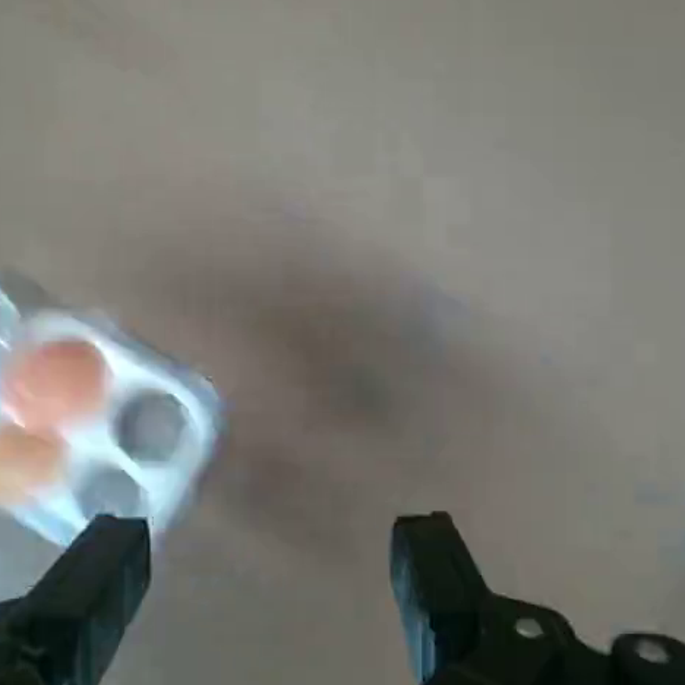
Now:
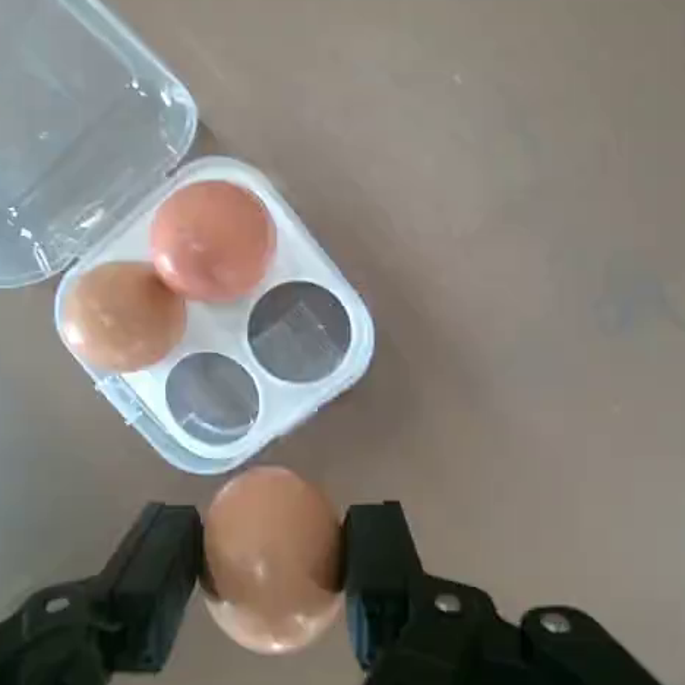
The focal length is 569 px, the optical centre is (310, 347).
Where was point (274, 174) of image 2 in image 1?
[107, 308]
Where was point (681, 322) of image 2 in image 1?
[471, 313]
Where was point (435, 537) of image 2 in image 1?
[350, 558]
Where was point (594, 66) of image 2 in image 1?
[311, 144]
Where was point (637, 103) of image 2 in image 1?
[355, 158]
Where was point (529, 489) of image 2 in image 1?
[410, 492]
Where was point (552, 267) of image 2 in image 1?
[346, 304]
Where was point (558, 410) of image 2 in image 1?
[403, 418]
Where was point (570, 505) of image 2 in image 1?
[451, 495]
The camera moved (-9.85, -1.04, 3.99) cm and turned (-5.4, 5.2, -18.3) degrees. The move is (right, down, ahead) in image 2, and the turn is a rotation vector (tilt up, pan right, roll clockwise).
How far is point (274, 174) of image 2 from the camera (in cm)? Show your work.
Same point in image 1: (107, 308)
Lens distortion: small
With the camera's turn undone = (107, 308) rotated by (5.4, -5.2, 18.3) degrees = (76, 178)
Shift in x = 76 - 274 = -198 px
Pixels from centre = 76 - 310 = -234 px
Depth = (focal length * move right - pixels from centre * move ahead) / shift = (569 * (-9.85) - (-234) * 3.99) / (-198) = (-5604.65 - (-933.66)) / (-198) = -4670.99 / (-198) = 23.6 cm
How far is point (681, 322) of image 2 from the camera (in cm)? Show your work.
Same point in image 1: (471, 313)
Lens distortion: small
With the camera's turn undone = (471, 313) rotated by (5.4, -5.2, 18.3) degrees = (429, 305)
Shift in x = 429 - 681 = -252 px
Pixels from centre = 429 - 310 = 119 px
Depth = (focal length * move right - pixels from centre * move ahead) / shift = (569 * (-9.85) - 119 * 3.99) / (-252) = (-5604.65 - 474.81) / (-252) = -6079.46 / (-252) = 24.1 cm
